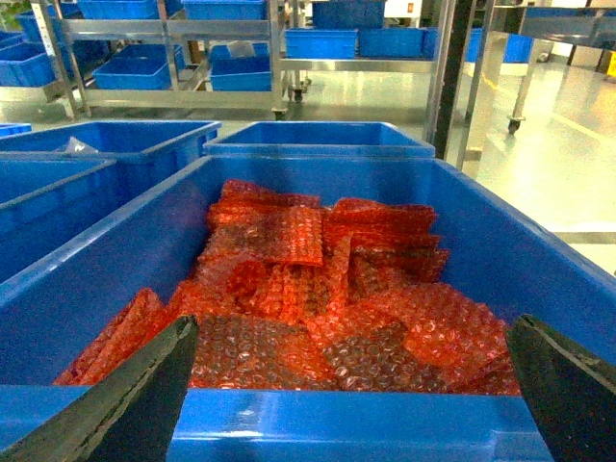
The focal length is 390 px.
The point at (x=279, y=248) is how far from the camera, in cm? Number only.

42.8

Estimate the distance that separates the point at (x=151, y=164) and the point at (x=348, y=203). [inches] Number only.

13.3

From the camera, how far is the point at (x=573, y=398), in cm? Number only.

7.9

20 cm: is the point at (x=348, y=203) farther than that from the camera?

yes

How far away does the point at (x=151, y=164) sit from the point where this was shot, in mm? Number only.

614

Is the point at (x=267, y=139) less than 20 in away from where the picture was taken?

no

